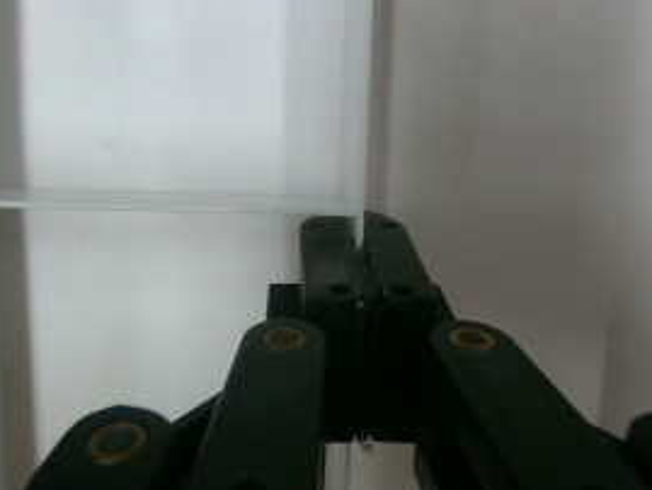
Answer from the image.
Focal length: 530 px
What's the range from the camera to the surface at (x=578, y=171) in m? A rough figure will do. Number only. 0.17
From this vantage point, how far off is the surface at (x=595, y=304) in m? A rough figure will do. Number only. 0.17
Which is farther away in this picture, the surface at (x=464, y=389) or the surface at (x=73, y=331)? surface at (x=73, y=331)
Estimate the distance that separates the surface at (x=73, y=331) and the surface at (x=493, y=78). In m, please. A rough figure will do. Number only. 0.16
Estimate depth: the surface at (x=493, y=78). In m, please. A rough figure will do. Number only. 0.16
